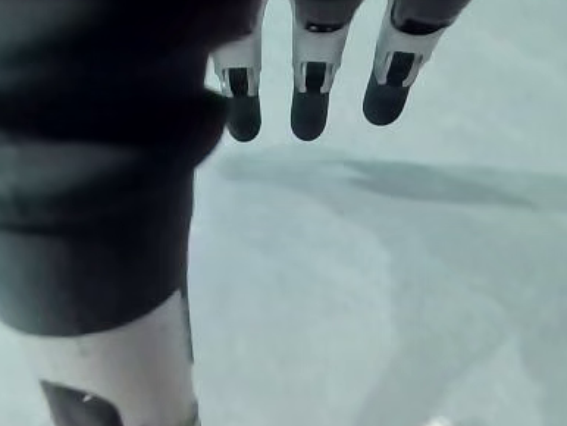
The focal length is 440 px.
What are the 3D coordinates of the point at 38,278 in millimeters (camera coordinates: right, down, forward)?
(-33, 9, 56)

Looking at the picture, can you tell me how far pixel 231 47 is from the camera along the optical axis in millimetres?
149

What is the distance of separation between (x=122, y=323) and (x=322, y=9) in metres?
0.102

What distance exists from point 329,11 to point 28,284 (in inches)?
4.21

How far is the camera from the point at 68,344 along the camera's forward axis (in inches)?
2.44

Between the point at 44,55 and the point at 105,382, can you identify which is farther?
the point at 105,382

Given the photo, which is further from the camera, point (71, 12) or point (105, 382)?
point (105, 382)

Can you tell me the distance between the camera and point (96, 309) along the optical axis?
0.061 meters

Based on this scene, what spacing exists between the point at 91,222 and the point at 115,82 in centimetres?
1.8

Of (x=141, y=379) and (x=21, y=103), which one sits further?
(x=141, y=379)

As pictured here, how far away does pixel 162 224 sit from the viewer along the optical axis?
62 millimetres

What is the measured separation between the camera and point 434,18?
12.9 cm

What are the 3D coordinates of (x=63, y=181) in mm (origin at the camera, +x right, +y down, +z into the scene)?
(-24, -4, 47)

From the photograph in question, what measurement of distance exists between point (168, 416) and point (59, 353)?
0.027m

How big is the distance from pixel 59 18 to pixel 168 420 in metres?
0.070

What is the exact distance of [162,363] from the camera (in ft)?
0.244

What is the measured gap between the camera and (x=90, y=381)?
6.7cm

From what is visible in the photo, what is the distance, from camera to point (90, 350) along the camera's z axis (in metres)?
0.063

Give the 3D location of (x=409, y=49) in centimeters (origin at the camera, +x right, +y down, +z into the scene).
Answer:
(3.8, -5.1, 14.7)

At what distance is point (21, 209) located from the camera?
0.049 metres

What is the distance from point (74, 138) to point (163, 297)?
0.106 ft
